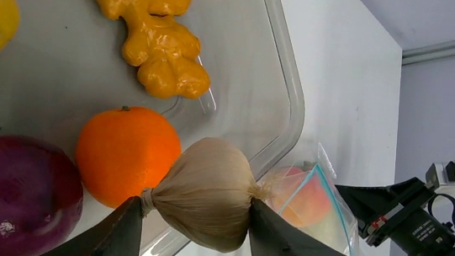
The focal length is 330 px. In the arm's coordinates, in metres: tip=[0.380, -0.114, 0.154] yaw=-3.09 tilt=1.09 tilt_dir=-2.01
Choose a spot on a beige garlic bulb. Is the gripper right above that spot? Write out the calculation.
Beige garlic bulb: at (204, 189)
Going straight down, the gripper lands at: (197, 205)
Gap right in the picture ≈ -0.012 m (as if seen from straight overhead; perspective puts the point's pixel right of the landing spot)
Gap up in the picture ≈ 0.008 m
Picture right, in the arm's axes = (cos(yaw), sin(yaw)) = (cos(-3.09), sin(-3.09)) = (-0.999, -0.052)
Picture up, in the arm's axes = (-sin(yaw), cos(yaw)) = (0.052, -0.999)
Move = gap right · picture right + gap up · picture up = -0.012 · (-0.999, -0.052) + 0.008 · (0.052, -0.999) = (0.012, -0.007) m
New position = tip + move = (0.380, -0.114) + (0.012, -0.007) = (0.392, -0.121) m
Distance to move = √(0.012² + (-0.007)²) = 0.014 m
Lined up (within 0.02 m)? 0.014 < 0.02, so yes
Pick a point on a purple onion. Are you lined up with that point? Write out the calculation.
Purple onion: at (7, 198)
Going straight down, the gripper lands at: (197, 205)
Gap right in the picture ≈ -0.059 m
Gap up in the picture ≈ 0.000 m
Picture right, in the arm's axes = (cos(yaw), sin(yaw)) = (cos(-3.09), sin(-3.09)) = (-0.999, -0.052)
Picture up, in the arm's axes = (-sin(yaw), cos(yaw)) = (0.052, -0.999)
Move = gap right · picture right + gap up · picture up = -0.059 · (-0.999, -0.052) + 0.000 · (0.052, -0.999) = (0.059, 0.003) m
New position = tip + move = (0.380, -0.114) + (0.059, 0.003) = (0.439, -0.111) m
Distance to move = √(0.059² + 0.003²) = 0.059 m
Lined up (within 0.02 m)? 0.059 ≥ 0.02, so no
